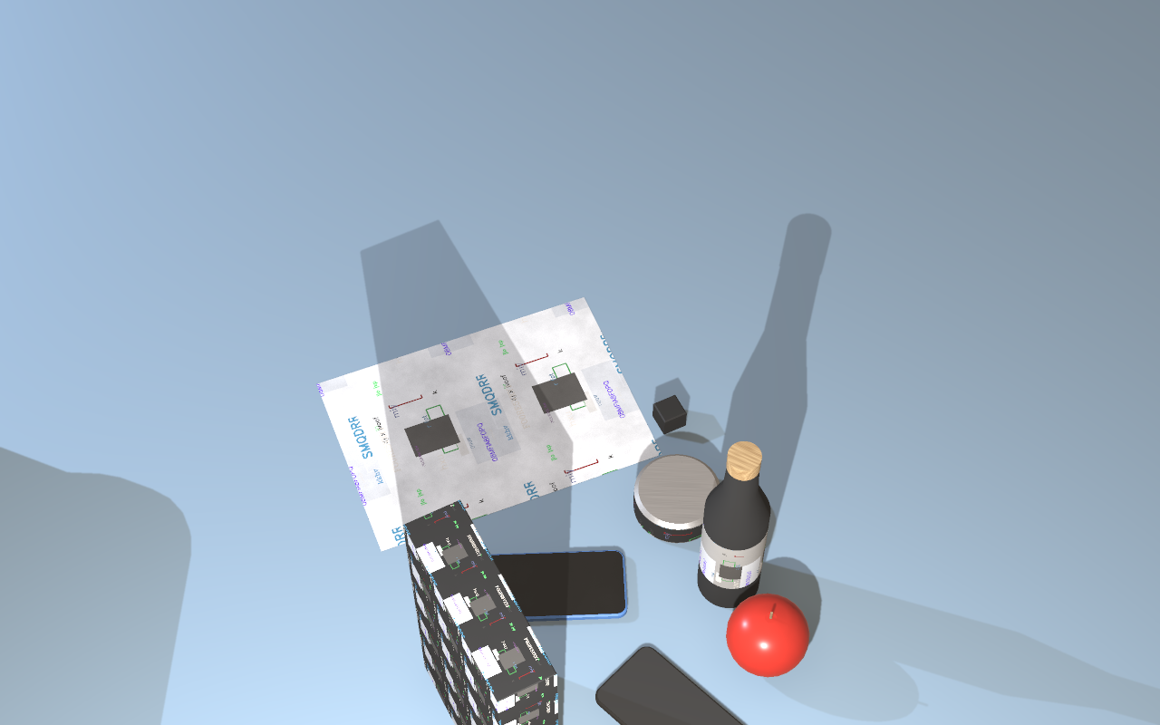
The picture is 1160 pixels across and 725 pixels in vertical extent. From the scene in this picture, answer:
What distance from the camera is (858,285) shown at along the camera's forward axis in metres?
2.084

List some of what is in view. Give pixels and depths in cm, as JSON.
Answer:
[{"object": "can", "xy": [673, 497], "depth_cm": 189.8}]

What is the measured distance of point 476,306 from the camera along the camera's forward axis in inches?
81.44

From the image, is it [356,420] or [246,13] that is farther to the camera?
[246,13]

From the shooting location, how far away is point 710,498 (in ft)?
5.782

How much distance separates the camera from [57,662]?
1.839m

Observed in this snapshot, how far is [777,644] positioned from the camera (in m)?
1.778

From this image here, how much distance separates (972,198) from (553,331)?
0.493 m

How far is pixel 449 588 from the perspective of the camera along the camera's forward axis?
1.577 m

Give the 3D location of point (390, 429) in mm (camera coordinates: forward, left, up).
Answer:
(1983, 192, -68)

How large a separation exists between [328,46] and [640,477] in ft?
2.290

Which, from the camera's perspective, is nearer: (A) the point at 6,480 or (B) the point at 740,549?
(B) the point at 740,549

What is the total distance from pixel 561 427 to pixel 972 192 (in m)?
0.545

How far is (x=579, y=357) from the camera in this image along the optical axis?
6.666 ft

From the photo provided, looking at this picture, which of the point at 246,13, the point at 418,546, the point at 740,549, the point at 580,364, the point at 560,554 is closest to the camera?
the point at 418,546

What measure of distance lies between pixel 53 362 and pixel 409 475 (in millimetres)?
399

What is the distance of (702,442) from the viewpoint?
6.476ft

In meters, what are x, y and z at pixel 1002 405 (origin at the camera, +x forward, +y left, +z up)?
(1.999, -0.432, -0.044)
